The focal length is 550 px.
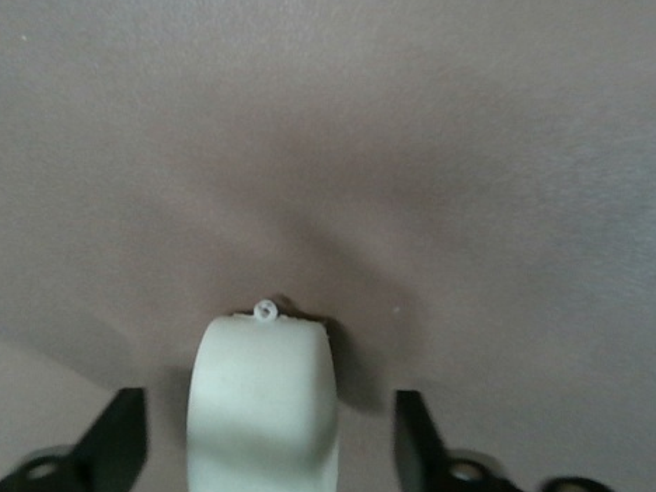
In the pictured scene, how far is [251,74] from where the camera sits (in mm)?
132

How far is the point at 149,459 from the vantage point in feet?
0.562

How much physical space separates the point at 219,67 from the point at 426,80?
5.1 cm

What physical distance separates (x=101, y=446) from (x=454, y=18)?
0.418ft

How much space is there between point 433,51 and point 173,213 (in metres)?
0.079

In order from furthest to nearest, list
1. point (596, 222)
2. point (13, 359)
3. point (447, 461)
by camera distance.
point (13, 359) > point (596, 222) > point (447, 461)

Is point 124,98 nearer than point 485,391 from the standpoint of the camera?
Yes

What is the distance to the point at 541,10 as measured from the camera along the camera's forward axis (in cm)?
12.5

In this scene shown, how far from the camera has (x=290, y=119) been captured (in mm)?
135

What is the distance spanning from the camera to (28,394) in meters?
0.166

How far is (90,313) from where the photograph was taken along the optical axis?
0.156 meters

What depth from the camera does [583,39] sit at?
12.6cm

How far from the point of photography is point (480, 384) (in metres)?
0.156

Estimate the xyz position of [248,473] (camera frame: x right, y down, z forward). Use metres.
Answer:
(-0.018, 0.052, 0.125)

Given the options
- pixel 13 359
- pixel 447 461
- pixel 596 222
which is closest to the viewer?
pixel 447 461

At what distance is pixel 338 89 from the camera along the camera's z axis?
132mm

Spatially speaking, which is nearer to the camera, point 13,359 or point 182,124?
point 182,124

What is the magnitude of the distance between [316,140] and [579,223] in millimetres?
70

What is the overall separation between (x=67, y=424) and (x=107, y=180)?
0.082 metres

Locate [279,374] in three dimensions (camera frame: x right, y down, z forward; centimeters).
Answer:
(-1.2, 3.1, 13.0)

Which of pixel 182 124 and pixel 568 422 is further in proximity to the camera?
pixel 568 422

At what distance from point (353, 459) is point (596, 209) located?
0.324ft

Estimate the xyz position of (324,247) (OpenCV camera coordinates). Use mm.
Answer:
(-1, 0, 146)
